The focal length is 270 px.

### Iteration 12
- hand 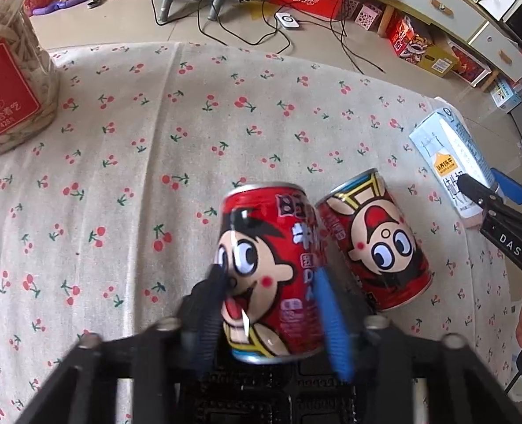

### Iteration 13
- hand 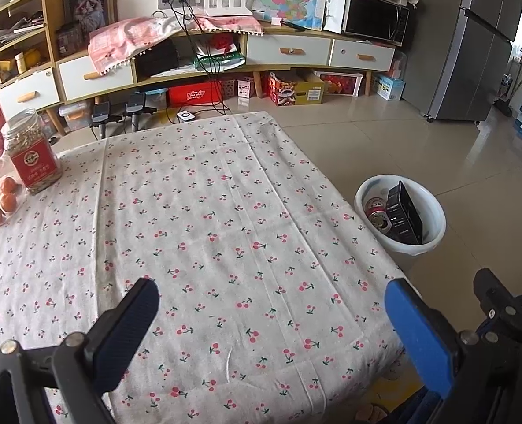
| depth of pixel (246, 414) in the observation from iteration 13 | 22.2 cm |
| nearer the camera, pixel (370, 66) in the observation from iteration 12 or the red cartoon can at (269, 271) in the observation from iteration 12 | The red cartoon can at (269, 271) in the observation from iteration 12 |
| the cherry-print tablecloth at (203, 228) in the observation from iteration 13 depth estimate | 39.2 cm |
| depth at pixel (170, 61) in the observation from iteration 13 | 114.7 cm |
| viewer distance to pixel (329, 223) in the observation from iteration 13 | 41.2 cm |
